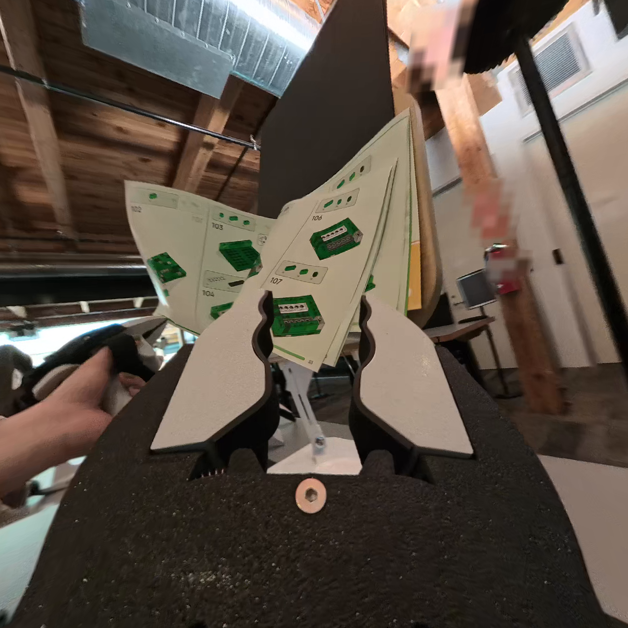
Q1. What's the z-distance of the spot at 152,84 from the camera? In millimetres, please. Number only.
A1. 2376

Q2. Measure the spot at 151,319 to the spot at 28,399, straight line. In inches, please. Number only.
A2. 5.1

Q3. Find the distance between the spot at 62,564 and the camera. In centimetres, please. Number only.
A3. 4.4

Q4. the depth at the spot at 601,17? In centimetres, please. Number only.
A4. 224.6

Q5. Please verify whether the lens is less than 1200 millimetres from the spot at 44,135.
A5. Nope

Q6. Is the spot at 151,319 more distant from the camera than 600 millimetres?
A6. Nope

